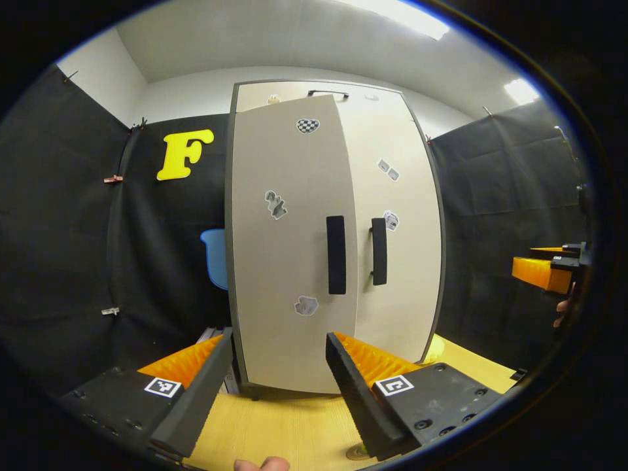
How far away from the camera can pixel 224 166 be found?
34.47 inches

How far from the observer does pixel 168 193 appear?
31.05 inches

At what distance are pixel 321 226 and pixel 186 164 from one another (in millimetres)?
868

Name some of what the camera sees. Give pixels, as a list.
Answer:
- wooden table (279, 432)
- cabinet (334, 235)

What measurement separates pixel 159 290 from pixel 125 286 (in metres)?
0.185

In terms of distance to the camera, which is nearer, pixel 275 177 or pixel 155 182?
pixel 275 177

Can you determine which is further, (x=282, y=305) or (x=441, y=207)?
(x=441, y=207)

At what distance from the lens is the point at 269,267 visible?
1.236ft

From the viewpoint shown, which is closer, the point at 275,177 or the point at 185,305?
the point at 275,177

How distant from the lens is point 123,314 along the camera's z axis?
60.3 centimetres

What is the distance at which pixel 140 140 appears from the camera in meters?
0.725

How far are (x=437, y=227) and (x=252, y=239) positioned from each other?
1.409 ft

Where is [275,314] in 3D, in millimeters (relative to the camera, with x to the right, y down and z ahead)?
(-71, 176, 375)

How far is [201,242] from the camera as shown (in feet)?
2.725

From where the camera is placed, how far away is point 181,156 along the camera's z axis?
2.673 ft

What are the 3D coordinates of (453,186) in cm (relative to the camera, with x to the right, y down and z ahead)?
(93.6, -35.6, 112.0)

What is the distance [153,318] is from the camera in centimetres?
70.1

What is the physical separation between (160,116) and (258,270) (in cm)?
125.9
